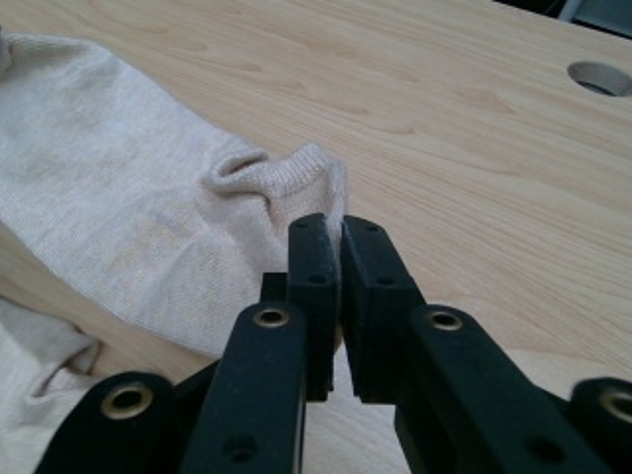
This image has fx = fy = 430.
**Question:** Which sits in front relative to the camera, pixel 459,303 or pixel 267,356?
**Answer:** Pixel 267,356.

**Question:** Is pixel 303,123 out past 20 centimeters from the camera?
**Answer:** Yes.

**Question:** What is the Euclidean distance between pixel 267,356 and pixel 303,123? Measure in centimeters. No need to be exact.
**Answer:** 22 centimeters.

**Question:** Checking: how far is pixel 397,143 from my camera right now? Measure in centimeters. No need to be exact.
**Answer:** 26 centimeters.

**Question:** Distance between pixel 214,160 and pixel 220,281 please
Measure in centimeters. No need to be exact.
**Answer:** 6 centimeters.

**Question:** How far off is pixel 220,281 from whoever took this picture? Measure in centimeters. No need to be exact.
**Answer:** 11 centimeters.

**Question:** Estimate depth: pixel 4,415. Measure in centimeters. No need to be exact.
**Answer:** 14 centimeters.

